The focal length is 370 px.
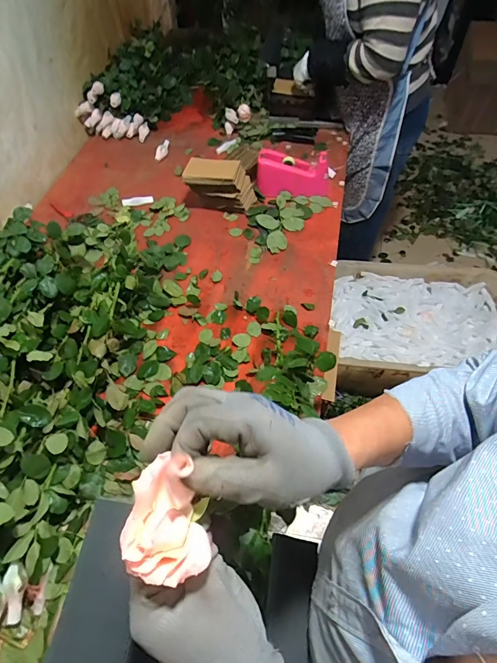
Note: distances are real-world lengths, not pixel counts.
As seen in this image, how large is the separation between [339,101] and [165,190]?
0.64 meters

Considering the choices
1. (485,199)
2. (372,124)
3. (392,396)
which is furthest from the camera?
(485,199)

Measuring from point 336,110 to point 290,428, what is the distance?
1.29 meters

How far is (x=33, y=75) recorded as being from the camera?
1064mm

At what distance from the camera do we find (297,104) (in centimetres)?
127.7

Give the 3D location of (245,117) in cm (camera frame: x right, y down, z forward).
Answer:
(-1.3, -74.8, 129.2)

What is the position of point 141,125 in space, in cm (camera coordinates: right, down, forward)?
(-38.0, -72.7, 129.6)

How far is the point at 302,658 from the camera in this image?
1.270 ft

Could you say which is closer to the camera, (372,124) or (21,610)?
(21,610)

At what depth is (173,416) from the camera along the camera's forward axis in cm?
27.6

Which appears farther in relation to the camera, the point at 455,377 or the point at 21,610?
the point at 21,610

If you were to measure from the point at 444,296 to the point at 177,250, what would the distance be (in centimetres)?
113.5

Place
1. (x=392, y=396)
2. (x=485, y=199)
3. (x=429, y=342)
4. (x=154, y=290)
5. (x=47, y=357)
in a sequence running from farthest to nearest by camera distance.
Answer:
(x=485, y=199) → (x=429, y=342) → (x=154, y=290) → (x=47, y=357) → (x=392, y=396)

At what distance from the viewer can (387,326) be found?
4.704ft

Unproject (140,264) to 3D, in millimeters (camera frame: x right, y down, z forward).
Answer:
(-265, -165, 898)

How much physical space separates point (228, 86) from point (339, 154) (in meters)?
0.47

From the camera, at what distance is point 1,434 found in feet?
1.92

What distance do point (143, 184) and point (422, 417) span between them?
3.613 ft

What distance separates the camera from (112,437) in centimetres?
69.4

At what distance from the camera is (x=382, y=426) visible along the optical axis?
322mm

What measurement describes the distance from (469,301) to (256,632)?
1587 mm

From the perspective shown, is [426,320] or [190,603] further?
[426,320]

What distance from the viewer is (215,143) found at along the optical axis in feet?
4.17
